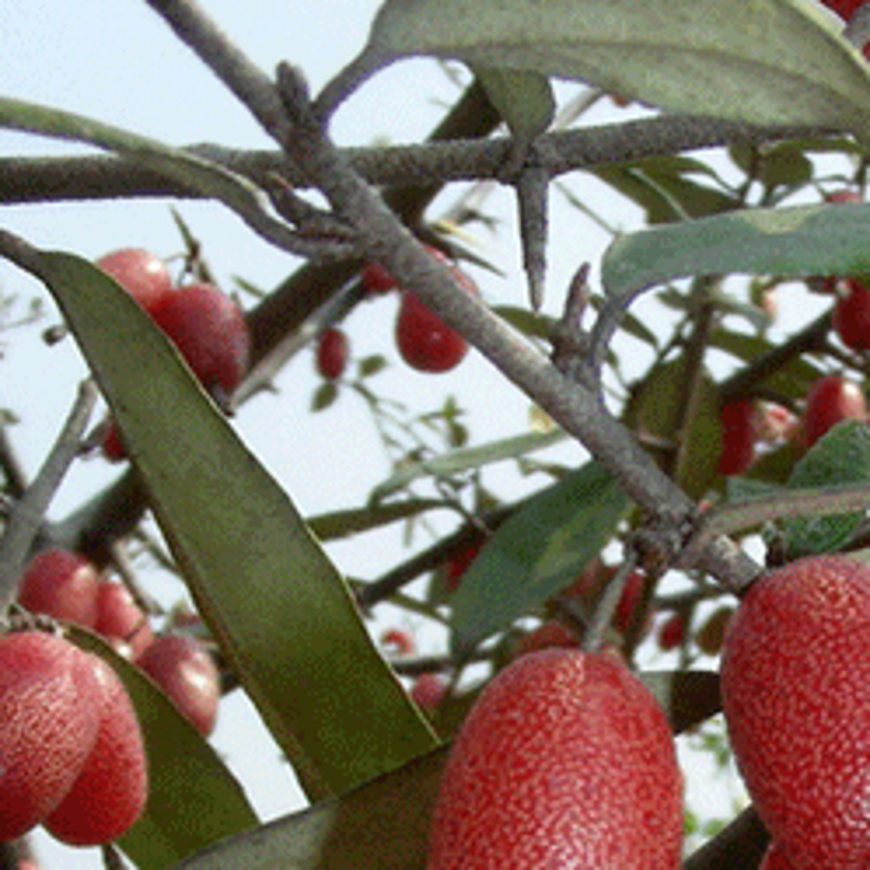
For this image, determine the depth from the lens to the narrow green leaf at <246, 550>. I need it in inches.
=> The narrow green leaf at <246, 550> has a depth from the camera of 5.5 inches.
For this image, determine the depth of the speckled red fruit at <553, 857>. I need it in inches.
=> The speckled red fruit at <553, 857> has a depth from the camera of 4.2 inches.
